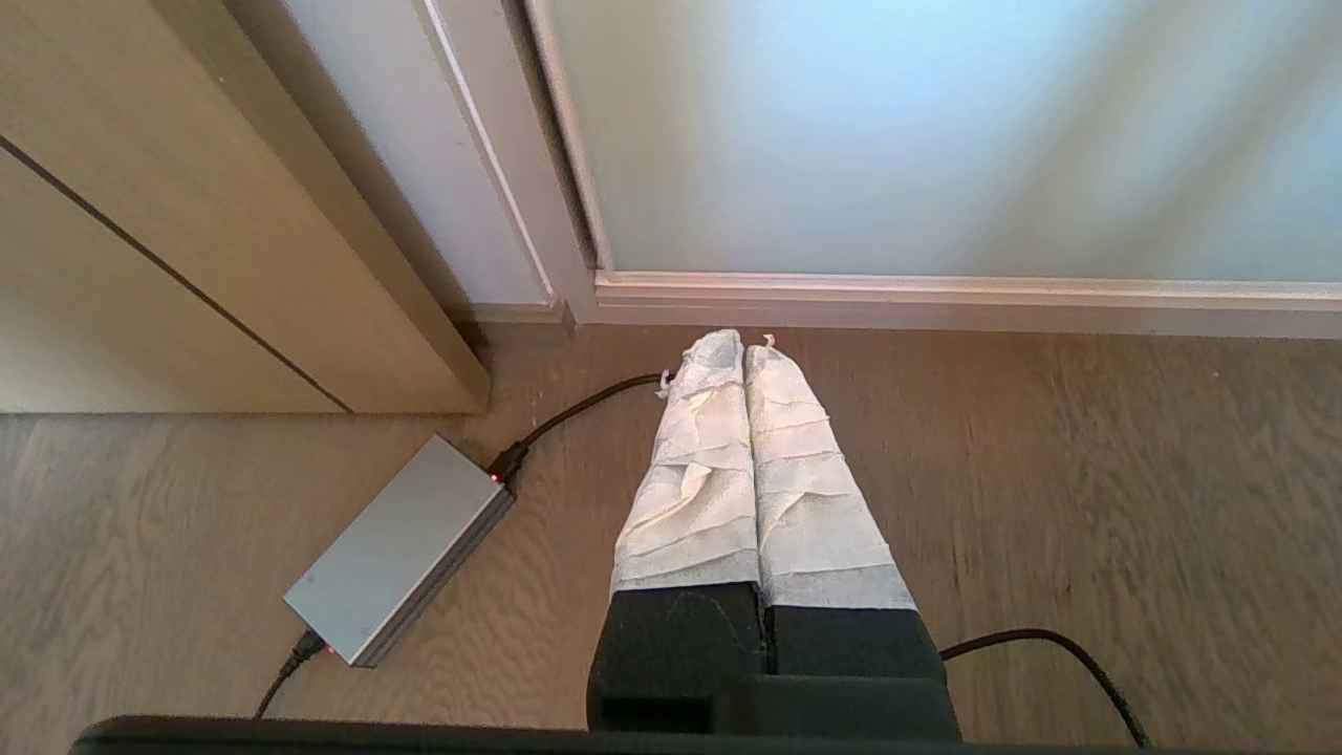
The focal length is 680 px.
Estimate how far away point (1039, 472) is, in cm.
72.5
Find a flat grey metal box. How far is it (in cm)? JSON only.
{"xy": [397, 552], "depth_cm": 66.9}
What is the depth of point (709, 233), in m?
0.69
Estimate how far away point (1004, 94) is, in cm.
51.8
